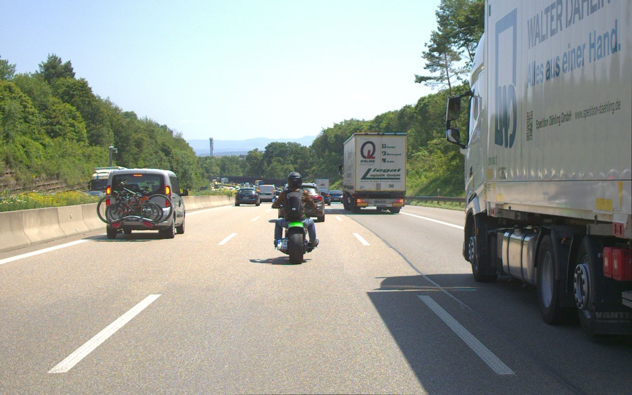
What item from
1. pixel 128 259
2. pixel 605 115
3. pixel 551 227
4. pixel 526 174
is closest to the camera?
pixel 605 115

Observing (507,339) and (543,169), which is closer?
(507,339)

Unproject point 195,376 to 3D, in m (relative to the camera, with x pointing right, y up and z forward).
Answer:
(-0.92, -1.41, 8.77)

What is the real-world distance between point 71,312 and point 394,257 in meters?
10.3

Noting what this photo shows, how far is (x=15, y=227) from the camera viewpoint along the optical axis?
24.4 meters

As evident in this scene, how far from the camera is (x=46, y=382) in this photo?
8420mm

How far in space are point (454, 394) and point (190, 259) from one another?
1373 centimetres

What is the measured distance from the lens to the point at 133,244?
2623 cm

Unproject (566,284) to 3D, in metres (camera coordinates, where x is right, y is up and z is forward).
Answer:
(2.55, -0.91, 11.37)

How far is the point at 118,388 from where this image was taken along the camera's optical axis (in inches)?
324

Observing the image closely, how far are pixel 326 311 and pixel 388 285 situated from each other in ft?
11.0

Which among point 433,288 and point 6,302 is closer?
point 6,302

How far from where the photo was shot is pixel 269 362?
9561 mm

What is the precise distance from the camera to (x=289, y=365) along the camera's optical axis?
9237 millimetres

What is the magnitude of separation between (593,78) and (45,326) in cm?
598

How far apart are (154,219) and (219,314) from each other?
15350 millimetres

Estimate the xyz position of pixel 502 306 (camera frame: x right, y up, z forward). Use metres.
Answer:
(2.28, -1.37, 13.68)

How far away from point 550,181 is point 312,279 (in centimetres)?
610

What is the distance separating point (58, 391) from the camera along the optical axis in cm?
815

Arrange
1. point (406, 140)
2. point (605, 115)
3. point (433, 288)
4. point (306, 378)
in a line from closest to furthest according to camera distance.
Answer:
point (306, 378) < point (605, 115) < point (433, 288) < point (406, 140)

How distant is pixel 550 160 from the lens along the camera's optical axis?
38.9ft

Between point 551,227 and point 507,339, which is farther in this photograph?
point 551,227

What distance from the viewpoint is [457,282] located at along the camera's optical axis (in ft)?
55.7
